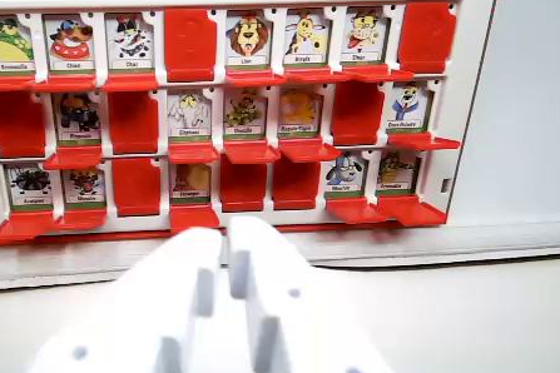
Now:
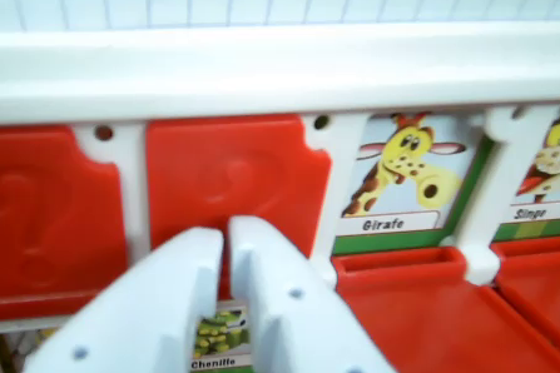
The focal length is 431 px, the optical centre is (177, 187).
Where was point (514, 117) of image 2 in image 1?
[332, 10]
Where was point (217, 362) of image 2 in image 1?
[245, 129]
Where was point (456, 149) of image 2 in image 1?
[321, 27]
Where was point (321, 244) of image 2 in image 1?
[279, 59]
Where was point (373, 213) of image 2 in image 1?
[298, 53]
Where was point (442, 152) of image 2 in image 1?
[317, 28]
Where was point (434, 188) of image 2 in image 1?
[317, 43]
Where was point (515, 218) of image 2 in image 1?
[353, 59]
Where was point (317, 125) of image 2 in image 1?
[273, 12]
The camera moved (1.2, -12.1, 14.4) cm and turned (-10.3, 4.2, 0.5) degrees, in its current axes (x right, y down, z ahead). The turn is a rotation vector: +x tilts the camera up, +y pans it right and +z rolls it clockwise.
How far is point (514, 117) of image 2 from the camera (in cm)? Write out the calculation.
Match in image 1: (332, 10)
Lens distortion: small
Corrected for the turn = (332, 10) rotated by (10.3, -4.2, -0.5) degrees = (308, -84)
Disparity in x = 308 - 514 = -206 px
Pixels from centre = 308 - 177 = 131 px
Depth = (focal length * move right - pixels from centre * move ahead) / disparity = (431 * 1.2 - 131 * 14.4) / (-206) = (517.2 - 1886.4) / (-206) = -1369.2 / (-206) = 6.6 cm
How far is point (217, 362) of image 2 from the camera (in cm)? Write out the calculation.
Match in image 1: (245, 129)
Lens distortion: small
Corrected for the turn = (245, 129) rotated by (10.3, -4.2, -0.5) degrees = (214, 48)
Disparity in y = 48 - 362 = -314 px
Pixels from centre = 48 - 187 = -139 px
Depth = (focal length * move down - pixels from centre * move ahead) / disparity = (431 * (-12.1) - (-139) * 14.4) / (-314) = (-5215.1 - (-2001.6)) / (-314) = -3213.5 / (-314) = 10.2 cm
